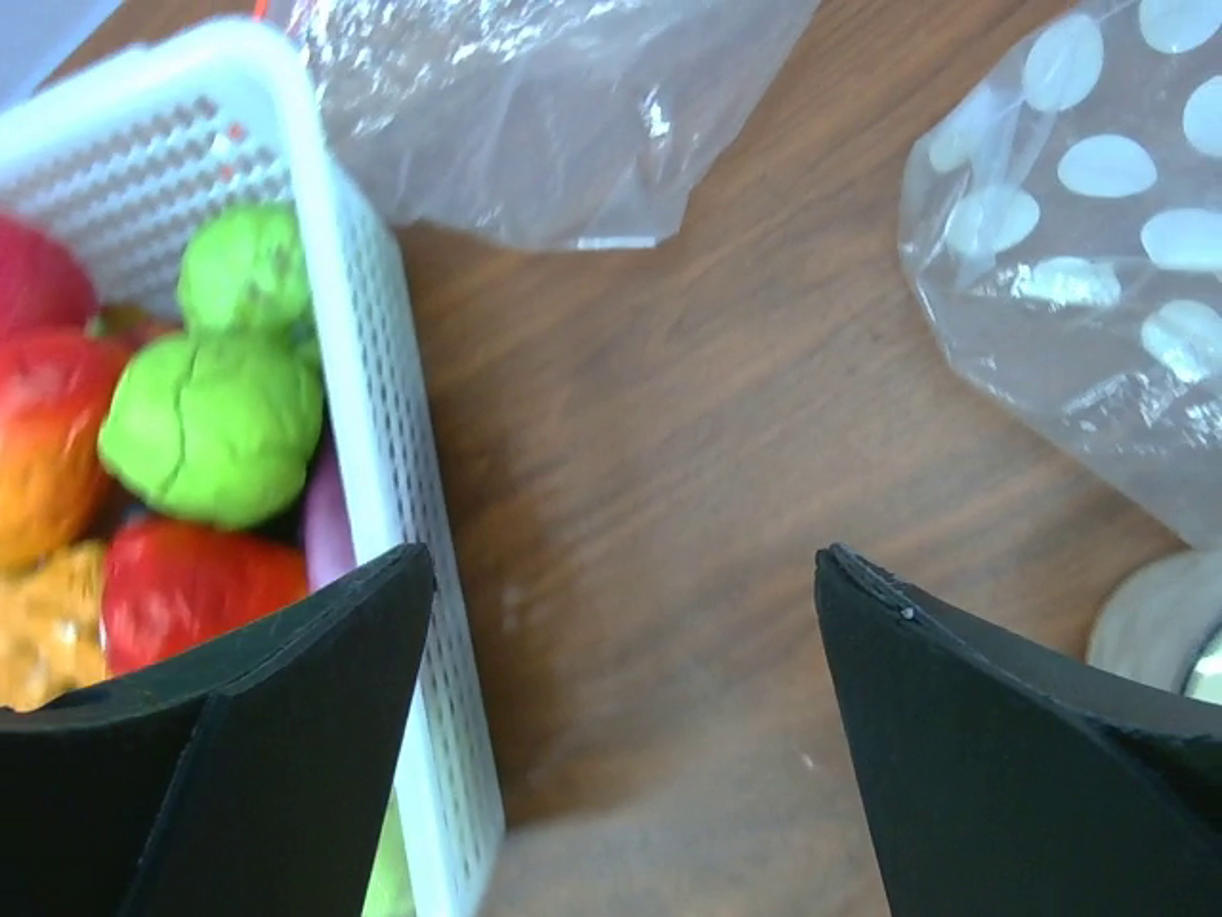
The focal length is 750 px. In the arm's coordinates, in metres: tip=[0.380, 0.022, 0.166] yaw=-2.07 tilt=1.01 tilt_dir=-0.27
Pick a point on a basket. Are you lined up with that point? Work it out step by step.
Basket: pixel (121, 157)
Spot straight below the gripper: (754, 550)
Error right in the image: about -0.218 m
Error up in the image: about 0.147 m
Image right, in the arm's axes = (cos(yaw), sin(yaw)) = (cos(-2.07), sin(-2.07)) = (-0.479, -0.878)
Image up, in the arm's axes = (-sin(yaw), cos(yaw)) = (0.878, -0.479)
Move = error right * image right + error up * image up = -0.218 * (-0.479, -0.878) + 0.147 * (0.878, -0.479) = (0.233, 0.121) m
Goal = tip + move = (0.380, 0.022) + (0.233, 0.121) = (0.613, 0.143) m
Length of the move = sqrt(0.233^2 + 0.121^2) = 0.263 m
Lined up (within 0.02 m)? 0.263 >= 0.02, so no
